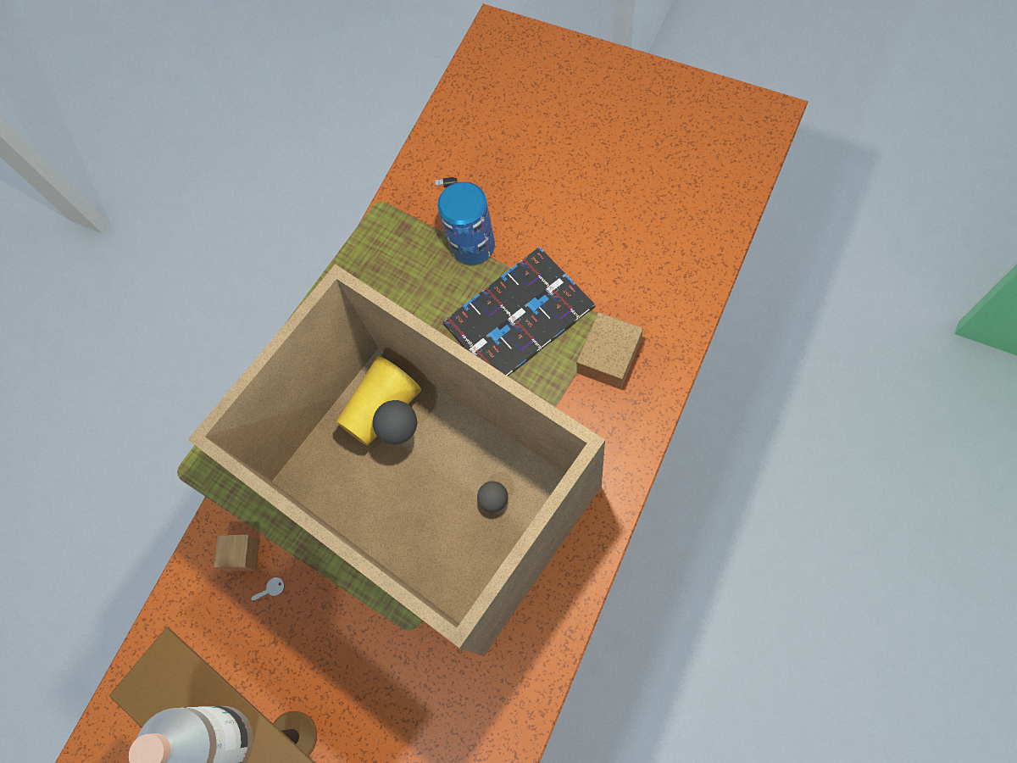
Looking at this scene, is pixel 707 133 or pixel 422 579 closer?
pixel 422 579

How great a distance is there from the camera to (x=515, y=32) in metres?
1.381

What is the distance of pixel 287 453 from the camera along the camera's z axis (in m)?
1.151

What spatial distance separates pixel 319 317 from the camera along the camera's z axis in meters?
1.023

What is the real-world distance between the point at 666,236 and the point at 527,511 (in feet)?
1.461

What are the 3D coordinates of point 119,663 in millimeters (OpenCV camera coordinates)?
(-495, 359, 1095)

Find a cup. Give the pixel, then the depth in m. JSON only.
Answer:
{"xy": [374, 395], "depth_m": 1.111}

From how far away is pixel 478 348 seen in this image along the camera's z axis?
1.189 m

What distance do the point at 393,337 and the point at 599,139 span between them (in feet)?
1.548

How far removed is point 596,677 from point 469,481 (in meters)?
0.934

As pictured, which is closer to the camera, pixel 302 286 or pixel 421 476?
pixel 421 476

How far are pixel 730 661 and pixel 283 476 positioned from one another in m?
1.158

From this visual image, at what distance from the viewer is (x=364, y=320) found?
1104mm

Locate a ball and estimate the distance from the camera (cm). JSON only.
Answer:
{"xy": [394, 422], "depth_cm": 106.8}

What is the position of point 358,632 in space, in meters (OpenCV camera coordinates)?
(-0.189, 0.317, 1.083)

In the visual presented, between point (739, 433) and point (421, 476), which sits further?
point (739, 433)

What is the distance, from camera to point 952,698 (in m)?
1.801

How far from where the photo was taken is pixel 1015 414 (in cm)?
199.1

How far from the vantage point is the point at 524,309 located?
120.3 centimetres
